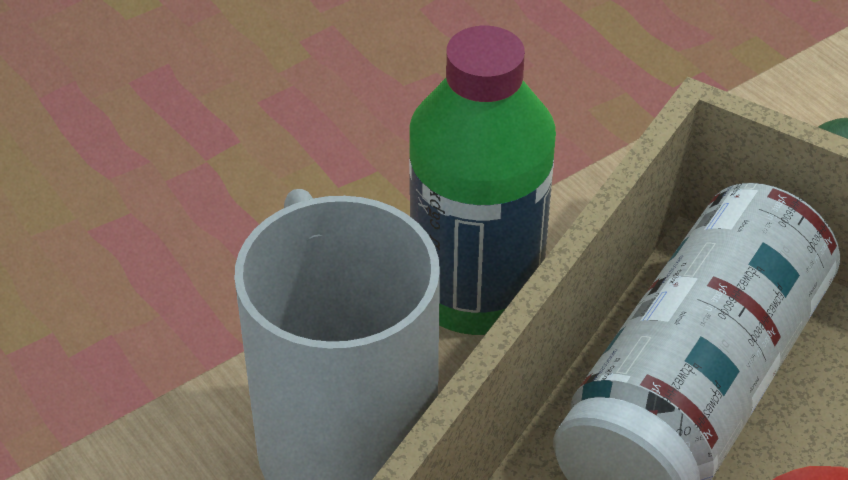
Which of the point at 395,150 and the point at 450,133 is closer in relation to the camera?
the point at 450,133

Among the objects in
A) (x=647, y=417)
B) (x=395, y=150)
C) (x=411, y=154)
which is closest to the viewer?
(x=647, y=417)

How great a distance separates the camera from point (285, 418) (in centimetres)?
57.9

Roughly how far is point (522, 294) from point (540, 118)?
7.3 centimetres

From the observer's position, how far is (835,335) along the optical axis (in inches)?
26.74

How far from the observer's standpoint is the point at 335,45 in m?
1.75

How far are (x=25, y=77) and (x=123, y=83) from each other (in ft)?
0.35

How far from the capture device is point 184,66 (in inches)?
68.05

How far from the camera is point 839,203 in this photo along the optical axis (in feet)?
2.19

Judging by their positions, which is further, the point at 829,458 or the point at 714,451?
the point at 829,458

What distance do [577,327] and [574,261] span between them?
0.05m

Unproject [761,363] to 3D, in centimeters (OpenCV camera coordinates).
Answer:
(13.1, 4.8, 61.1)

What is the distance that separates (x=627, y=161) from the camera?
2.129 ft

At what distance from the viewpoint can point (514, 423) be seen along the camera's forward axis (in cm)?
62.8

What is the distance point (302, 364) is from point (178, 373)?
0.91 meters

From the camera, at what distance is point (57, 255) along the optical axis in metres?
1.54

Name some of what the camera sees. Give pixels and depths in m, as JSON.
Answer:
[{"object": "bottle", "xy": [482, 177], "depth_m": 0.614}, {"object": "mug", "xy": [331, 297], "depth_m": 0.628}]

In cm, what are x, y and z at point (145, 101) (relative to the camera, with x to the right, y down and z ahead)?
(-29.8, -14.8, 169.0)
